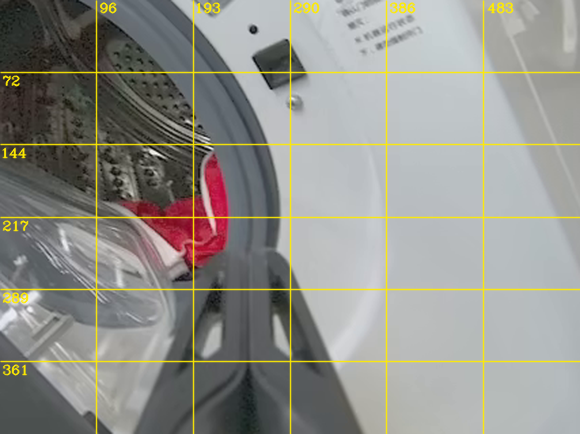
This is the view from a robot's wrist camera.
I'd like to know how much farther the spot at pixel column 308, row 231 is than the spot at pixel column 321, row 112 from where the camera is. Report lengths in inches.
2.5 inches
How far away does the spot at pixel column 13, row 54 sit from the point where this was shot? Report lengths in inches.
26.4 inches
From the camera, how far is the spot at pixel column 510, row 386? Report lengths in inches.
16.8 inches
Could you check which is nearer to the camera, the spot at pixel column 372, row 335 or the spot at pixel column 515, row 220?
The spot at pixel column 515, row 220
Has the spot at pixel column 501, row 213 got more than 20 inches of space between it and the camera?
No
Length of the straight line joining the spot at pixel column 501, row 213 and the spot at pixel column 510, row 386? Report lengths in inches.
5.4 inches
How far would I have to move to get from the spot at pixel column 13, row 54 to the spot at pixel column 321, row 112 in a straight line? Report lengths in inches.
17.9 inches
